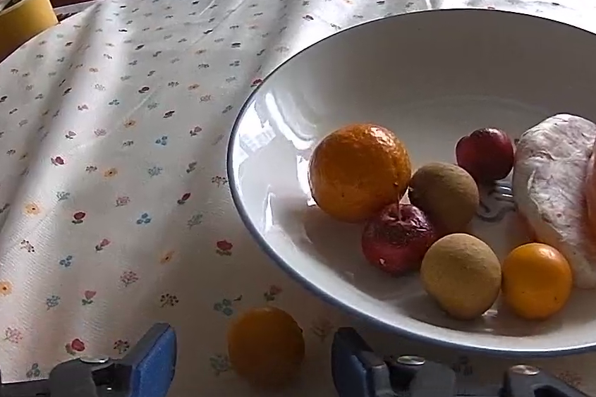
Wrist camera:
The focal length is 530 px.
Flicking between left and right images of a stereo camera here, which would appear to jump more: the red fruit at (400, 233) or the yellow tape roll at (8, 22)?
the red fruit
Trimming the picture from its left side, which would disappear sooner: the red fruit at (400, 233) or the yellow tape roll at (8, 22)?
the yellow tape roll
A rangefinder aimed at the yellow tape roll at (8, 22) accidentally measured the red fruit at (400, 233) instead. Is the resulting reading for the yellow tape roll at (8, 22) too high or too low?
too low
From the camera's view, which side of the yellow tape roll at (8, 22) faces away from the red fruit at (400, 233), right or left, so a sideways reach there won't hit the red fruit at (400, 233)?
left
